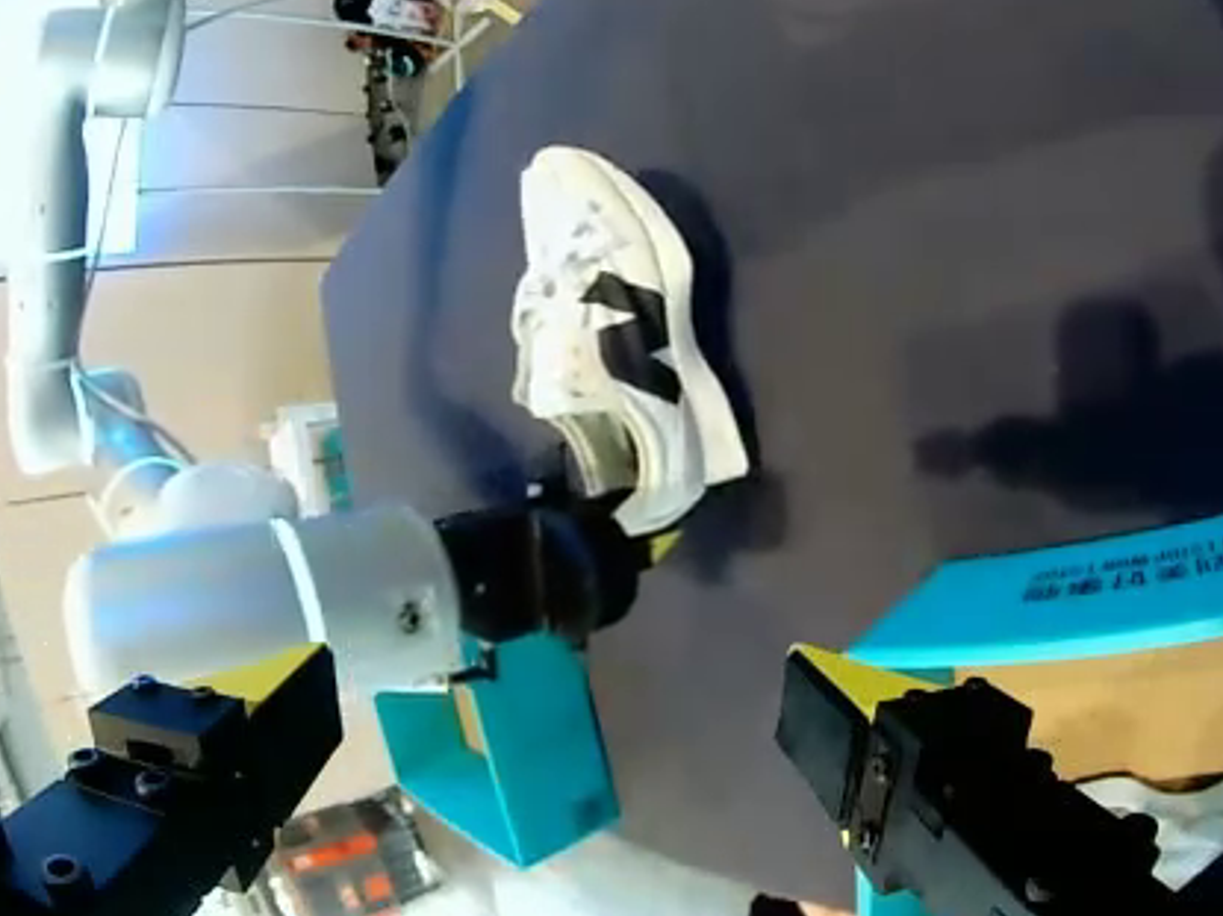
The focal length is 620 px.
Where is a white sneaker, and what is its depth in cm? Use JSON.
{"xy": [614, 375], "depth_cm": 40.2}
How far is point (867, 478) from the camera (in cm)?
38.3
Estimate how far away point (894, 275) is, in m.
0.352
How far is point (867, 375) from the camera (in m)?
0.377
